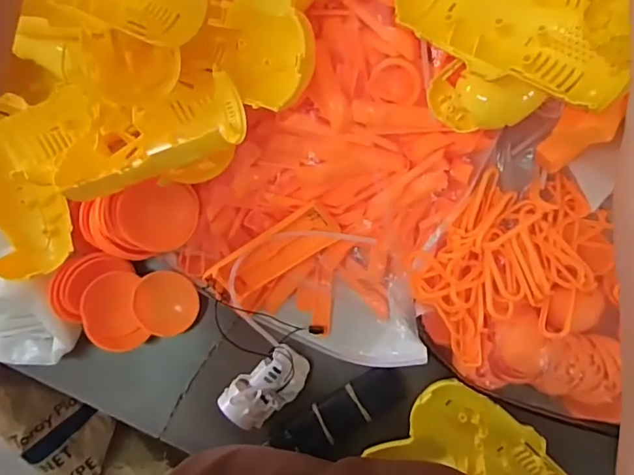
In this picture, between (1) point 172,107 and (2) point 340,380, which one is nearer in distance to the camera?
(1) point 172,107

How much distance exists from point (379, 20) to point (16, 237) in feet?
1.054

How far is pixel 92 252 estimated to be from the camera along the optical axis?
1.333ft

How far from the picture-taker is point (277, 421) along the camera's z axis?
40.8cm

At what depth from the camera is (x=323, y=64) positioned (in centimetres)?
33.7

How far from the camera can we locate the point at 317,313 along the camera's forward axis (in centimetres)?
41.9

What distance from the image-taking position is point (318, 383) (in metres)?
0.415

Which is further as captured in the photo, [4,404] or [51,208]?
[4,404]

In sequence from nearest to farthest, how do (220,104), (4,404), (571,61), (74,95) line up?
(571,61)
(220,104)
(74,95)
(4,404)

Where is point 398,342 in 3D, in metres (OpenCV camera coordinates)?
(0.063, 0.081, 0.392)

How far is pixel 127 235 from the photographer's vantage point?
38.6 centimetres

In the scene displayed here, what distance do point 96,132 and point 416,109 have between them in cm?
22.4

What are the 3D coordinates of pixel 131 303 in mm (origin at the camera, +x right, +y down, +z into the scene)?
(-153, 54, 421)

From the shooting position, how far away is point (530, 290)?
0.362 m

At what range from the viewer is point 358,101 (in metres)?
0.340

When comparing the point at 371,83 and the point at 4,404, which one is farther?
the point at 4,404

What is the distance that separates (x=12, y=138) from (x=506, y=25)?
0.356 m

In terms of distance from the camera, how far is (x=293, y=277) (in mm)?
416

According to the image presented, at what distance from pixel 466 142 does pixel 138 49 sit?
0.774 feet

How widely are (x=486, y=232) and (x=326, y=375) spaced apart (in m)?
0.171

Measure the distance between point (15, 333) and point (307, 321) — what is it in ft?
0.811

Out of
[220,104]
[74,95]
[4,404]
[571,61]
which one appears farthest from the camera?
[4,404]

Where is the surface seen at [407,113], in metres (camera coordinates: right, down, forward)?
(0.059, -0.081, 0.334)
